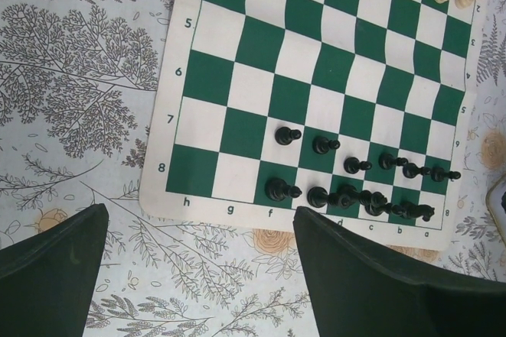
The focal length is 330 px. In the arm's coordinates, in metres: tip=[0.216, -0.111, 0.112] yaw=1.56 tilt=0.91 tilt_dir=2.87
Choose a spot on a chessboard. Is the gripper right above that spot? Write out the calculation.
Chessboard: at (316, 87)
Going straight down, the gripper lands at: (159, 194)
Gap right in the image ≈ 0.138 m
Gap up in the image ≈ 0.092 m
Image right, in the arm's axes = (cos(yaw), sin(yaw)) = (cos(1.56), sin(1.56)) = (0.011, 1.000)
Image up, in the arm's axes = (-sin(yaw), cos(yaw)) = (-1.000, 0.011)
Move = gap right × image right + gap up × image up = 0.138 × (0.011, 1.000) + 0.092 × (-1.000, 0.011) = (-0.090, 0.139) m
New position = tip + move = (0.216, -0.111) + (-0.090, 0.139) = (0.126, 0.028) m
Length of the move = √((-0.090)² + 0.139²) = 0.166 m
Lined up (within 0.02 m)? 0.166 ≥ 0.02, so no
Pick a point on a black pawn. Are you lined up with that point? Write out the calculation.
Black pawn: at (287, 135)
Going straight down, the gripper lands at: (159, 194)
Gap right in the image ≈ 0.105 m
Gap up in the image ≈ 0.048 m
Image right, in the arm's axes = (cos(yaw), sin(yaw)) = (cos(1.56), sin(1.56)) = (0.011, 1.000)
Image up, in the arm's axes = (-sin(yaw), cos(yaw)) = (-1.000, 0.011)
Move = gap right × image right + gap up × image up = 0.105 × (0.011, 1.000) + 0.048 × (-1.000, 0.011) = (-0.047, 0.106) m
New position = tip + move = (0.216, -0.111) + (-0.047, 0.106) = (0.169, -0.005) m
Length of the move = √((-0.047)² + 0.106²) = 0.116 m
Lined up (within 0.02 m)? 0.116 ≥ 0.02, so no
